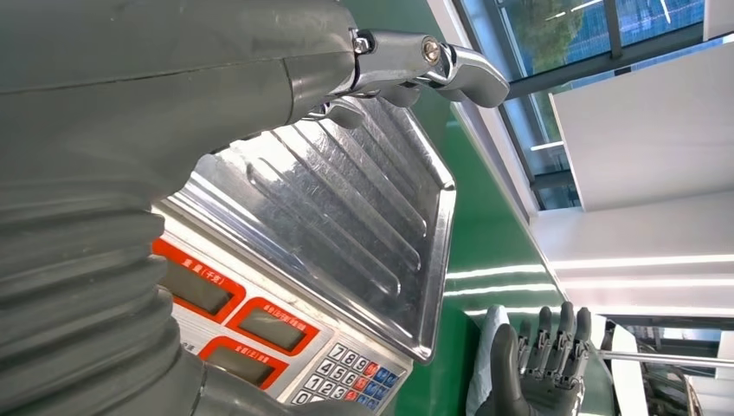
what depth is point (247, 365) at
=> I'd say 0.225 m.
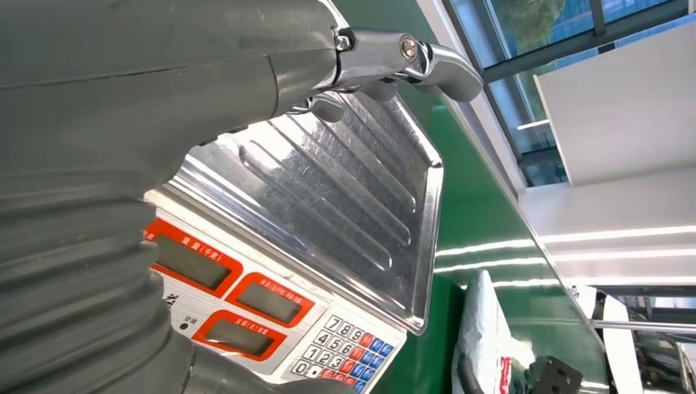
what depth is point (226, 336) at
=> I'd say 0.216 m.
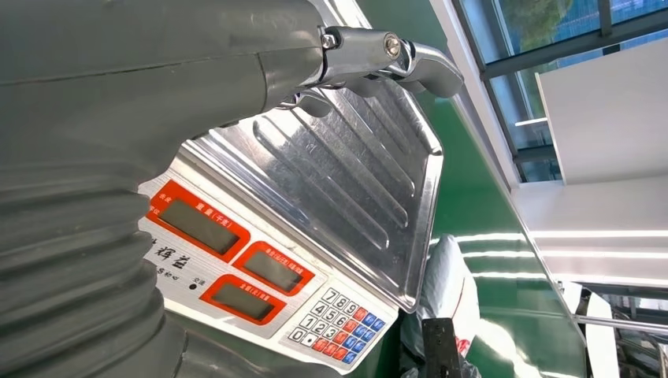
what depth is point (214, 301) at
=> I'd say 0.216 m.
